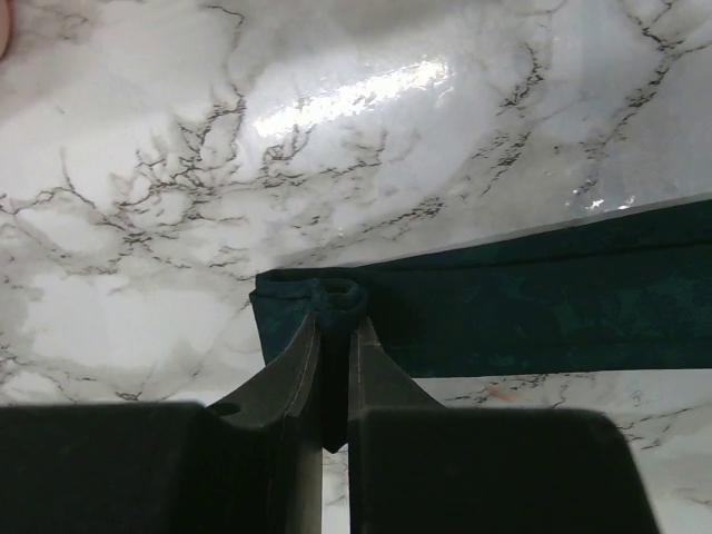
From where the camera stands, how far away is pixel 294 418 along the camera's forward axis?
7.7 cm

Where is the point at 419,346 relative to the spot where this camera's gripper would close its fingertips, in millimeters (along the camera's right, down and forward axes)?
(30, 10, 21)

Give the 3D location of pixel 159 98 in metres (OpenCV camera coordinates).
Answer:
(-0.078, -0.068, 0.169)

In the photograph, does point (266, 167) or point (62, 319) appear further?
point (62, 319)

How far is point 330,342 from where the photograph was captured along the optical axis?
133 mm

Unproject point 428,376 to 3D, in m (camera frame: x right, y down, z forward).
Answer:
(0.028, 0.042, 0.175)

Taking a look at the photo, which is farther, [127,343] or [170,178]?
[127,343]

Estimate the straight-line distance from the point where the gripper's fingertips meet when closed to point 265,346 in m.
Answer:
0.05

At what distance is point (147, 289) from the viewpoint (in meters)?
0.20

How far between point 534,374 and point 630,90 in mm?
103

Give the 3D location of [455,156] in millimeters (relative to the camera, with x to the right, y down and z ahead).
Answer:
(33, -40, 150)

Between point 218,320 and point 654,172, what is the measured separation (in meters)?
0.18

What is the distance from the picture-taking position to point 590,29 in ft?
0.42

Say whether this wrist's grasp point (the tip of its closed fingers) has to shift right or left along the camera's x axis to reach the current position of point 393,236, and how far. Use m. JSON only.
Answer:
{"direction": "right", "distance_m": 0.019}

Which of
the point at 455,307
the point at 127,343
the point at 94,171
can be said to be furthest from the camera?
the point at 127,343

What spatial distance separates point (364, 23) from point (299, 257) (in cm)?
8.7

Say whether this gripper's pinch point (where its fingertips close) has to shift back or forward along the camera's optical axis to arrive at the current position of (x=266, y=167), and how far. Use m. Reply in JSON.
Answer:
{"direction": "forward", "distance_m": 0.019}

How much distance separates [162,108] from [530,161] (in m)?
0.14

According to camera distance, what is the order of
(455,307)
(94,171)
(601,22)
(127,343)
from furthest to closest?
1. (127,343)
2. (94,171)
3. (455,307)
4. (601,22)

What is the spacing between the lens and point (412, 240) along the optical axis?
0.16 metres

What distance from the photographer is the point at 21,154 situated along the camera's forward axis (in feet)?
0.64

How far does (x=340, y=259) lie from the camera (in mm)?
173

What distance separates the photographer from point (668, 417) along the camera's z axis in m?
0.16

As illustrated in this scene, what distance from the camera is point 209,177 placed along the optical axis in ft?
0.57

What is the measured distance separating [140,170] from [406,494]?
18.7 centimetres

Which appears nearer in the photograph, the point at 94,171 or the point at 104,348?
the point at 94,171

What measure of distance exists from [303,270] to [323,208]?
28 mm
